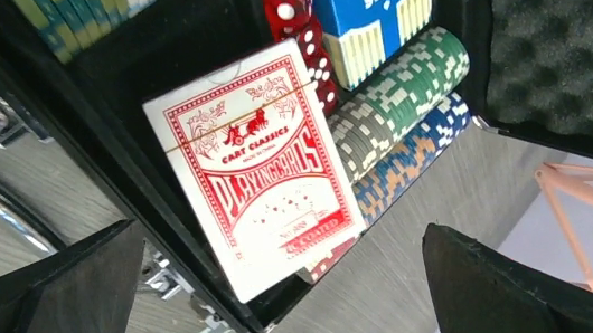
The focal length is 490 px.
### Tell me whether the red-backed card deck at (238, 124) sits left of the fingers.
Yes.

### How much more forward travel do the fingers need to be level with the red-backed card deck at (238, 124)? (Unit: centimetres) Number only.
5.4

